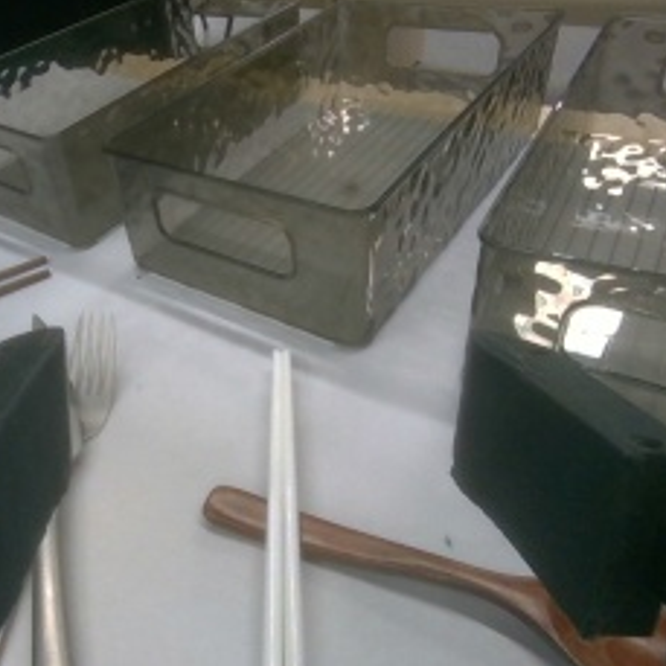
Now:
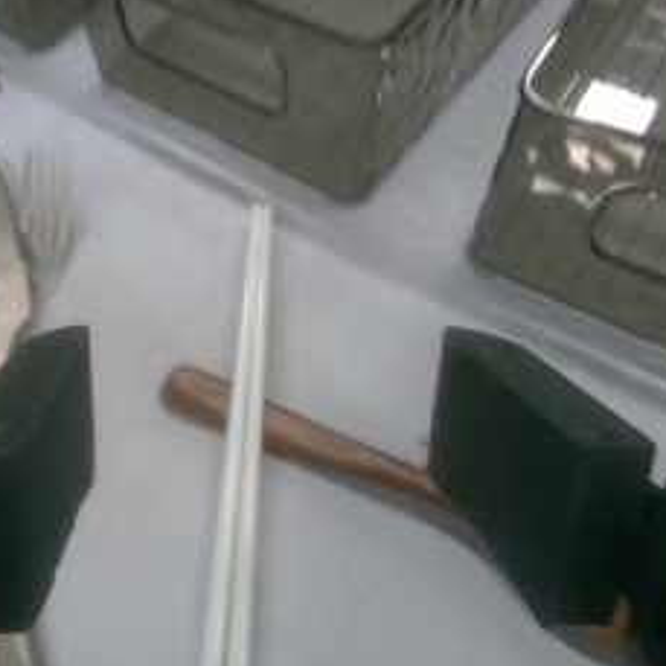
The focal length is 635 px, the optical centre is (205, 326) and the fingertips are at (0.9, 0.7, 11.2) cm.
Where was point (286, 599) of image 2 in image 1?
out of view
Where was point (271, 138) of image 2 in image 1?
[284, 299]
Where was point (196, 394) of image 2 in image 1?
[235, 511]
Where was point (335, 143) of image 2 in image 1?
[339, 298]
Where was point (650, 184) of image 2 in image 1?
[607, 302]
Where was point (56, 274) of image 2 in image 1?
[102, 418]
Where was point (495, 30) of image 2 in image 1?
[457, 212]
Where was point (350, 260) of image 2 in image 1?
[362, 393]
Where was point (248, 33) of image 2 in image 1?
[262, 215]
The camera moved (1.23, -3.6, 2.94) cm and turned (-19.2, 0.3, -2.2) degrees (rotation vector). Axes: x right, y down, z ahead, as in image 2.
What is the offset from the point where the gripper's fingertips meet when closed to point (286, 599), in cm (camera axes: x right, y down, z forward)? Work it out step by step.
Match in image 1: out of view, so can't triangulate
Depth by eye ≈ 18.9 cm
Right of the camera = (x − centre x) × depth ÷ focal length = (286 − 205) × 18.9 ÷ 635 = 2.4 cm
Down from the camera = (y − centre y) × depth ÷ focal length = (599 − 326) × 18.9 ÷ 635 = 8.1 cm
Offset = (right, down, depth) − fingertips = (2.4, 8.1, 18.9) − (0.9, 0.7, 11.2) = (1.5, 7.4, 7.7) cm
Between the fingers? no
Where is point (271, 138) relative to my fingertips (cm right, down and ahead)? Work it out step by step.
Match in image 1: (284, 299)
Lens distortion: small
Without the rotation = (284, 299) rotated by (19.2, -0.3, 2.2) degrees = (292, 78)
Disparity in y = 78 − 138 = -60 px
Pixels from centre = 78 − 326 = -248 px
Depth = (focal length × move down − pixels from centre × move ahead) ÷ disparity = (635 × (-3.6) − (-248) × 2.94) ÷ (-60) = (-2286 − (-729.12)) ÷ (-60) = -1556.88 ÷ (-60) = 25.9 cm
Right of the camera = (x − centre x) × depth ÷ focal length = (271 − 205) × 25.9 ÷ 635 = 2.7 cm
Down from the camera = (y − centre y) × depth ÷ focal length = (138 − 326) × 25.9 ÷ 635 = -7.7 cm
Offset = (right, down, depth) − fingertips = (2.7, -7.7, 25.9) − (0.9, 0.7, 11.2) = (1.8, -8.4, 14.7) cm
Between the fingers? no
